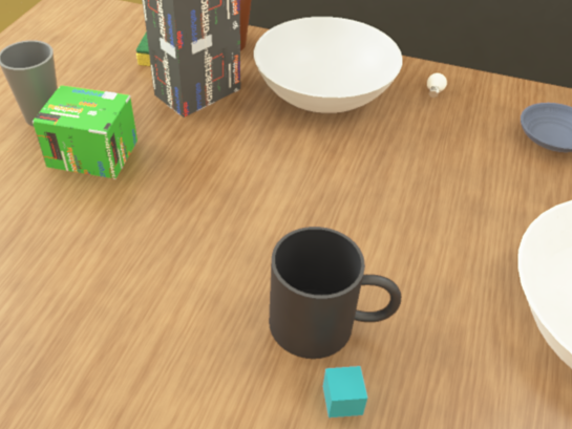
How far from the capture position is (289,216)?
703 millimetres

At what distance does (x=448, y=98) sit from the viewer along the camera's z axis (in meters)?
0.869

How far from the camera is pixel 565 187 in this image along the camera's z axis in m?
0.754

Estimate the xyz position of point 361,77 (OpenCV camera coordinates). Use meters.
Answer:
(0.103, -0.188, 0.879)

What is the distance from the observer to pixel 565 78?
1248 millimetres

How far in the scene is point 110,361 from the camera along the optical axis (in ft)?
1.860

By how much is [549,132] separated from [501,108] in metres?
0.071

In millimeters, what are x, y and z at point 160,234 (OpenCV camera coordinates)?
(-135, 21, 676)

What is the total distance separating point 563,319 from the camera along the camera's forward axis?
0.619m

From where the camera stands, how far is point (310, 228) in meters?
0.567

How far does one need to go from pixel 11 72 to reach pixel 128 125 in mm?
149

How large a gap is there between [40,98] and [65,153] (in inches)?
3.76

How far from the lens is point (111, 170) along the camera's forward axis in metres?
0.723

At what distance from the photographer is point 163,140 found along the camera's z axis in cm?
78.6

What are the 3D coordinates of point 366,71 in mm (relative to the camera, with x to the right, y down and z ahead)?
(109, -195, 878)
